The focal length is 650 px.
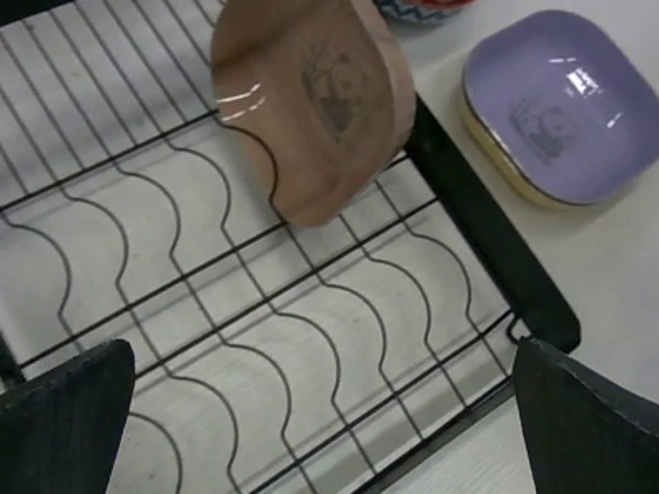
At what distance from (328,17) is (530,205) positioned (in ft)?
0.702

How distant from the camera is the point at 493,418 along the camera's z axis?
41.4 centimetres

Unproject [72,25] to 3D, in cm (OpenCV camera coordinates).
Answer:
(-17.7, -15.2, 46.0)

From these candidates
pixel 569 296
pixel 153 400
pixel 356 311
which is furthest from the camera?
pixel 569 296

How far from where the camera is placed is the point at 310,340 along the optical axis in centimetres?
40.5

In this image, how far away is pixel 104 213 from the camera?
0.412 m

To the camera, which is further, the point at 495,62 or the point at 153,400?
the point at 495,62

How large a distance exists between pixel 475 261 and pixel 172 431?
0.226 meters

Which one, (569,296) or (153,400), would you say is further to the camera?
(569,296)

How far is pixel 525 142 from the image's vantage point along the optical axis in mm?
488

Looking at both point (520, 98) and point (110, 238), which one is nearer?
point (110, 238)

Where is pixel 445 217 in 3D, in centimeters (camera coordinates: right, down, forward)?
(8.1, -2.0, 45.1)

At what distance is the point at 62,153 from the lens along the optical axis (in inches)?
16.62

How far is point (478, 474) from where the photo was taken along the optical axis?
0.399 meters

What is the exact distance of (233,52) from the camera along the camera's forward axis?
0.424 metres

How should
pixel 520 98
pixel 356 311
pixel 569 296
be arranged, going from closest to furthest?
1. pixel 356 311
2. pixel 569 296
3. pixel 520 98

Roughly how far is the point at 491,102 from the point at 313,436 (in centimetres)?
28.0

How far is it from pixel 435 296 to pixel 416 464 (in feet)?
0.358

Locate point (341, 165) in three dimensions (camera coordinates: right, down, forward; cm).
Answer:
(0.8, -4.7, 38.5)

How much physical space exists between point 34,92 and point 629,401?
1.413 ft

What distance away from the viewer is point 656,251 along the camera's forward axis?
0.485 meters

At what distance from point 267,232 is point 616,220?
0.268m

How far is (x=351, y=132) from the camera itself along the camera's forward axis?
373mm
